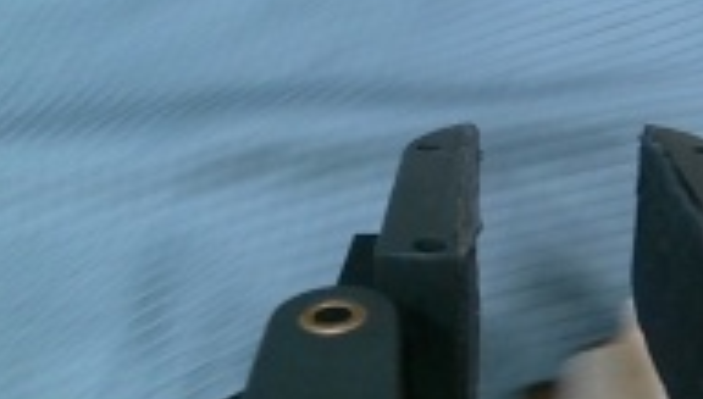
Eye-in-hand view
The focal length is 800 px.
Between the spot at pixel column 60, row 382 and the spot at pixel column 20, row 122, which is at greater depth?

The spot at pixel column 20, row 122.

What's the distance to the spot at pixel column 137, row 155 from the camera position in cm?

14.3 centimetres.

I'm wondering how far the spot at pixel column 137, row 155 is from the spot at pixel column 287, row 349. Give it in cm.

8.4 centimetres.

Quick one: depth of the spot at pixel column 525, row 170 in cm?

12.7 centimetres.

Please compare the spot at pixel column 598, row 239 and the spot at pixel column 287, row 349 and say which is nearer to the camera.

The spot at pixel column 287, row 349.

